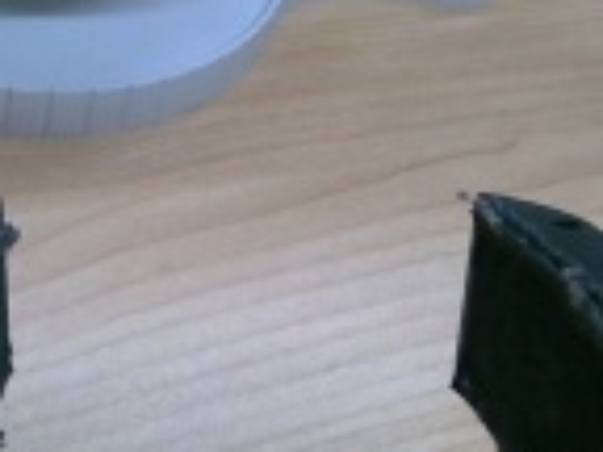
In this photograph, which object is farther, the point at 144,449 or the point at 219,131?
the point at 219,131

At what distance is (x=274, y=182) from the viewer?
0.24m

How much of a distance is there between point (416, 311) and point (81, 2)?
11.8cm

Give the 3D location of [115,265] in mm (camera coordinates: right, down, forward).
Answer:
(-43, 9, 204)

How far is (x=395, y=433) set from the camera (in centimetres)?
20.3

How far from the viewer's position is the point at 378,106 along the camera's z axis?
0.27m

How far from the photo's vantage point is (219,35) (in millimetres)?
245

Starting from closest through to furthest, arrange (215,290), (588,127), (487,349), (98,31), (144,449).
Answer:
1. (487,349)
2. (144,449)
3. (215,290)
4. (98,31)
5. (588,127)

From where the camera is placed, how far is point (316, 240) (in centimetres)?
23.0

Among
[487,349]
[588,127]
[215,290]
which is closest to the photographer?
[487,349]

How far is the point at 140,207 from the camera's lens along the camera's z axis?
21.8 cm

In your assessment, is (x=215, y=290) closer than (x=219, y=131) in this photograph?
Yes

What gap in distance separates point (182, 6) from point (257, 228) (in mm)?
69

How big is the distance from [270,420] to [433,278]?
0.06m

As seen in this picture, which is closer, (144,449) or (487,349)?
(487,349)

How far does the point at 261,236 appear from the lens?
22.5 centimetres

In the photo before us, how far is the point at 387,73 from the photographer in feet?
0.93

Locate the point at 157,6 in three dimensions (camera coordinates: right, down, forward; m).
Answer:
(-0.040, -0.060, 0.245)

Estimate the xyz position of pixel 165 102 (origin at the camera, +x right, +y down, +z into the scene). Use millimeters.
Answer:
(-36, -32, 233)

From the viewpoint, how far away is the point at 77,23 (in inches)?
9.04

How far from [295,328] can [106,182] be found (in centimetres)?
5.7

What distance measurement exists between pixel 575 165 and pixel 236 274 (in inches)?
4.76

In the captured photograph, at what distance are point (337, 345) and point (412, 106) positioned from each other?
9.2cm
